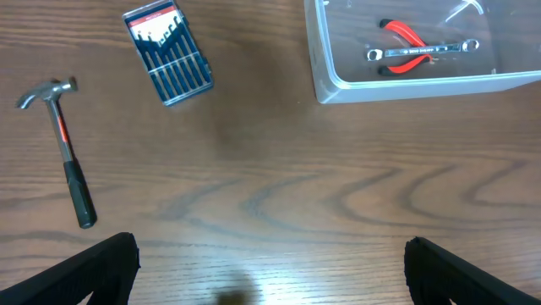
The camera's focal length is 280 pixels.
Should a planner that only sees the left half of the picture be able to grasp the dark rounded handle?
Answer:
Yes.
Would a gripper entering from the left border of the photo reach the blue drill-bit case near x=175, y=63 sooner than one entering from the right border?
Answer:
Yes.
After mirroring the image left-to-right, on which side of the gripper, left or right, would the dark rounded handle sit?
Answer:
Right.
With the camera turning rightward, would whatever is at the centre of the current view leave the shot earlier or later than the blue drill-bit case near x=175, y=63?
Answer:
Later.
